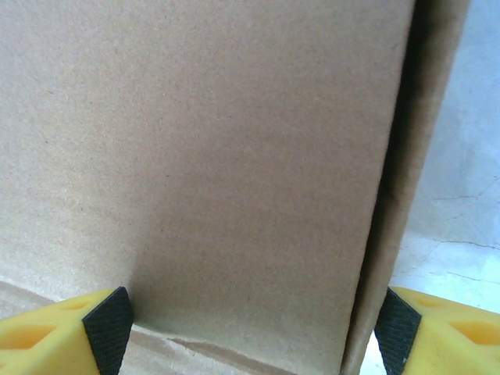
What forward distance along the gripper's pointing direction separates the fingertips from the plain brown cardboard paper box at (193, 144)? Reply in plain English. Moving straight along its axis, the tool tip reaches the level of the plain brown cardboard paper box at (193, 144) after 7 mm.
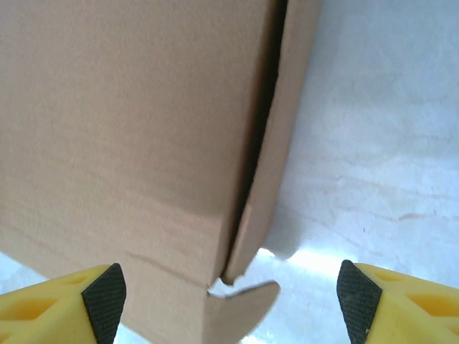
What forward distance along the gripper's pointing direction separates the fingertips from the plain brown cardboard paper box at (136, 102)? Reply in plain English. Moving straight along its axis, the tool tip reaches the level of the plain brown cardboard paper box at (136, 102) after 76 mm.
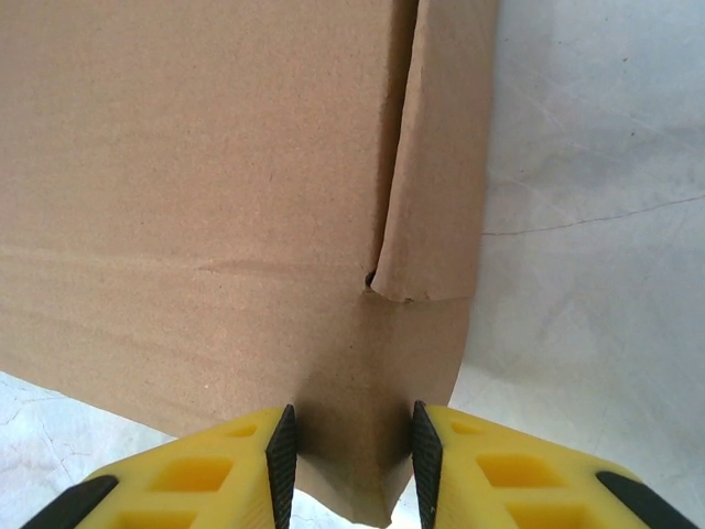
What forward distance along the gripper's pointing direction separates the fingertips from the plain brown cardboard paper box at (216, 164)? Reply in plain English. Moving straight along its axis, the tool tip reaches the level of the plain brown cardboard paper box at (216, 164) after 38 mm.
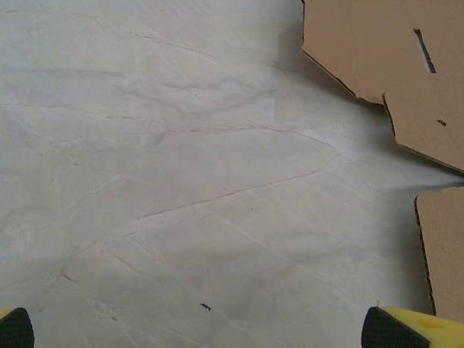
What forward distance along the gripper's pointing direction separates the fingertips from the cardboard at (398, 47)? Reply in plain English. Moving straight along its axis, the tool tip reaches the level of the cardboard at (398, 47) after 210 mm.
